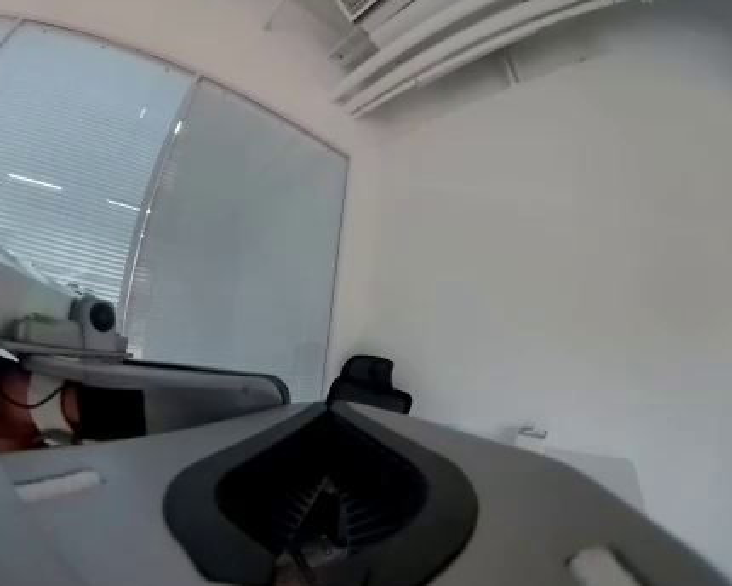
**Question:** Please compare pixel (409, 251) and pixel (114, 103) and say which is nearer to the camera.
**Answer:** Pixel (114, 103)

**Question:** Please compare pixel (312, 372) and pixel (135, 336) and say which is nearer to the camera.
**Answer:** Pixel (135, 336)

**Question:** Please compare pixel (494, 242) and pixel (310, 370) and say which is nearer to the camera.
**Answer:** Pixel (494, 242)

